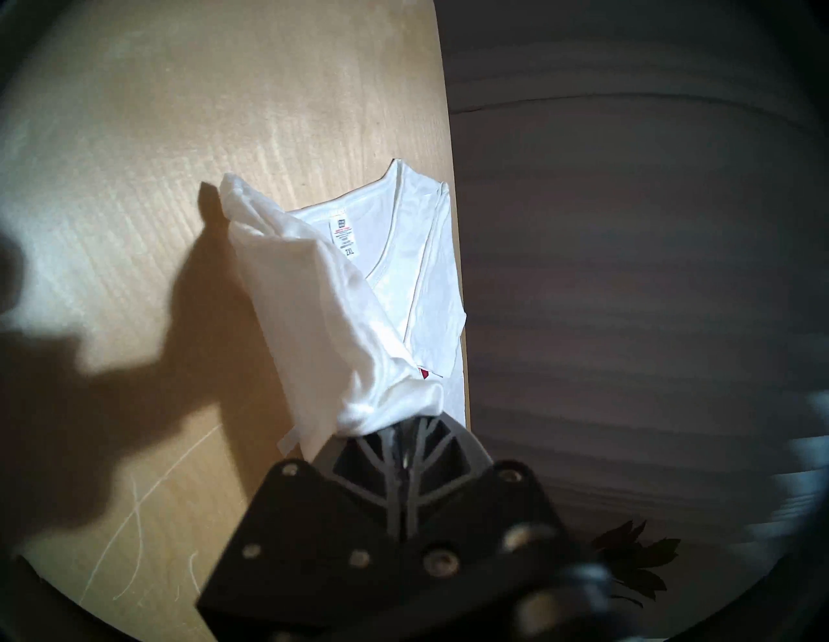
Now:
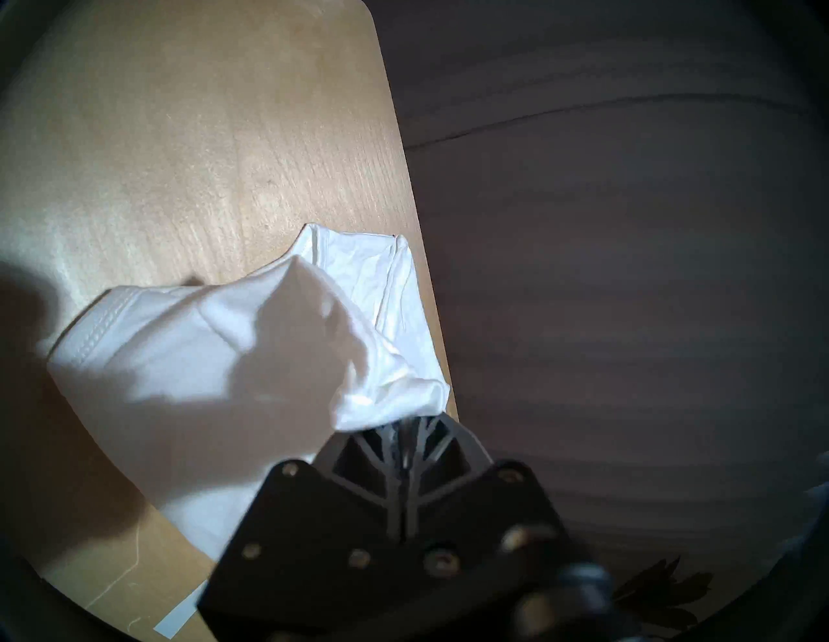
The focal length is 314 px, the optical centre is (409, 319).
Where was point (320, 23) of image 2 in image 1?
[406, 8]
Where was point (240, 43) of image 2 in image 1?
[365, 17]
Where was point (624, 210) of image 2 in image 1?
[614, 192]
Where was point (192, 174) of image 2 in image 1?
[341, 105]
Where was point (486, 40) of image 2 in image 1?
[508, 28]
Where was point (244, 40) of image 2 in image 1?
[367, 15]
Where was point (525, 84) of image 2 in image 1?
[539, 71]
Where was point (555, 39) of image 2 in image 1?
[569, 35]
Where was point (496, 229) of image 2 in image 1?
[499, 200]
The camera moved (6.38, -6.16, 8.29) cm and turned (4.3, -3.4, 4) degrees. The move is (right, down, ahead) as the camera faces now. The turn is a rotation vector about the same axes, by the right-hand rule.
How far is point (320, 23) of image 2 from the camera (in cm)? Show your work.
In image 1: (406, 8)
Lens distortion: too large to triangulate
Depth by eye ≈ 21.4 cm
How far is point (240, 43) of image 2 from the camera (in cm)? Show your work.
In image 1: (365, 17)
Lens distortion: too large to triangulate
Depth by eye ≈ 15.8 cm
